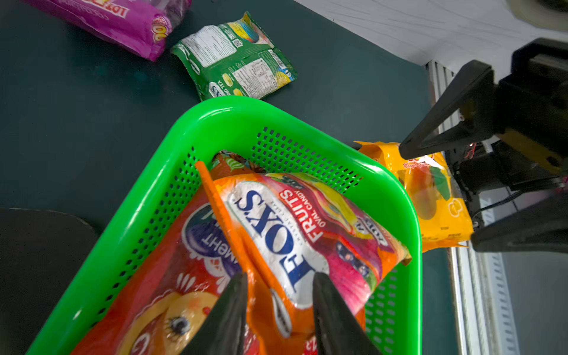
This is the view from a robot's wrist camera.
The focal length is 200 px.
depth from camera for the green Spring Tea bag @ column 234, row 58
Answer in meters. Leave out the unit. 0.285
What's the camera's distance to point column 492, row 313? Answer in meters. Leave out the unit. 0.335
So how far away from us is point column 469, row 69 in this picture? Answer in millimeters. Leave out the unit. 146
